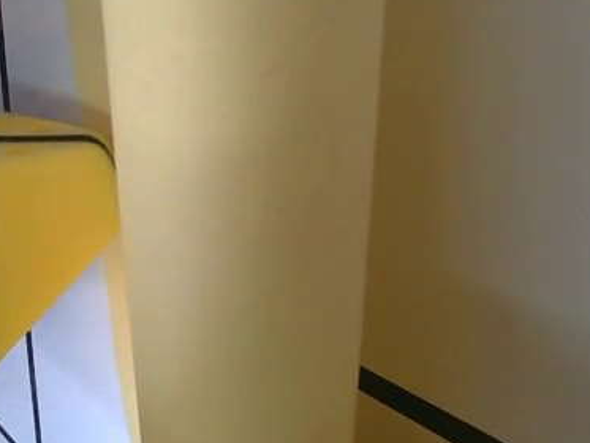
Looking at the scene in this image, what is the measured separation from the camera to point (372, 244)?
0.085 metres

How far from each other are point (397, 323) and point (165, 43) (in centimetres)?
5.5

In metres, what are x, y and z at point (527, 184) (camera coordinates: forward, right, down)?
(0.070, 0.025, -0.004)

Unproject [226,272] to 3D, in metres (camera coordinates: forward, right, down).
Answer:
(0.045, -0.005, 0.004)

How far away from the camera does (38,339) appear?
17.0 cm

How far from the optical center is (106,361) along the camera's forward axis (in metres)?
0.145

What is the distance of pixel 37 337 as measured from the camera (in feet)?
0.561

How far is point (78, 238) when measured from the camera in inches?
4.08

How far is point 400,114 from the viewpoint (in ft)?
0.257

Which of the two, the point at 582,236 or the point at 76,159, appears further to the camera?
the point at 76,159

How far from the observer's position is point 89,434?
0.162 m

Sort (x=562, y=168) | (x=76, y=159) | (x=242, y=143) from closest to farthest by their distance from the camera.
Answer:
(x=242, y=143) < (x=562, y=168) < (x=76, y=159)

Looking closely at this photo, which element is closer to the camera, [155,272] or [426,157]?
[155,272]

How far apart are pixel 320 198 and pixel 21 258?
69 mm

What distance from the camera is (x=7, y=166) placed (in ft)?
0.308

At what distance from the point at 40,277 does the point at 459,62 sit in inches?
2.80

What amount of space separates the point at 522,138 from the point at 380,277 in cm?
2.6

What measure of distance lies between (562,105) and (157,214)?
4.4 cm

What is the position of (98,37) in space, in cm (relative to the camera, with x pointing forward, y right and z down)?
(11.8, -3.8, -3.5)

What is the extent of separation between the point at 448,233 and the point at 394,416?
29mm

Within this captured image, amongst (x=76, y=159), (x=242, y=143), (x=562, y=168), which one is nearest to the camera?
(x=242, y=143)

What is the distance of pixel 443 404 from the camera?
83mm
